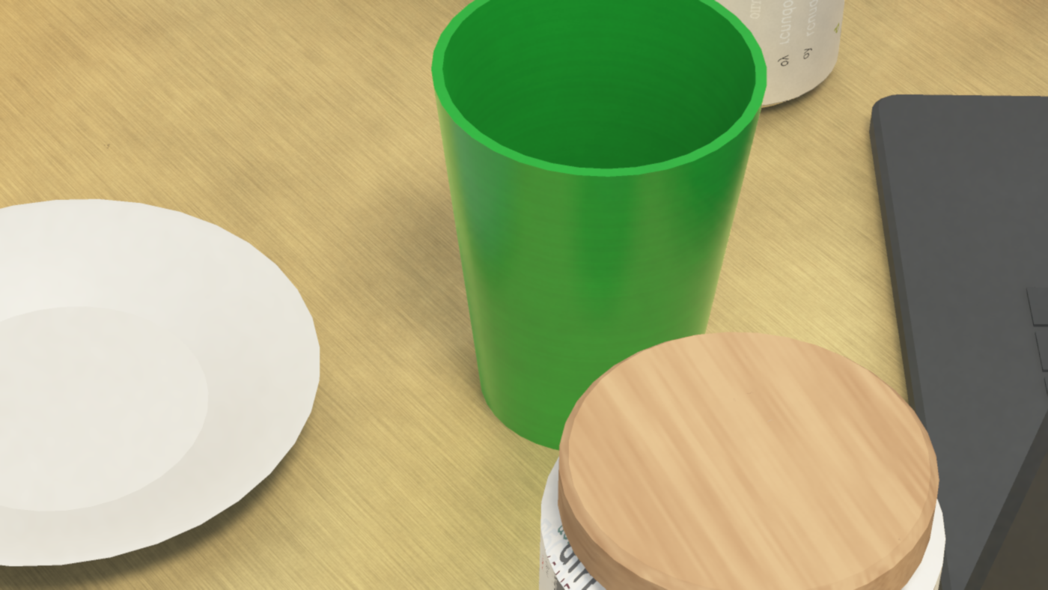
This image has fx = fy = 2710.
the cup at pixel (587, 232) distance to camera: 28 inches
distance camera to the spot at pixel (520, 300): 29 inches
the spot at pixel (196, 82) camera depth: 35 inches
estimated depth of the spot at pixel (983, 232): 32 inches
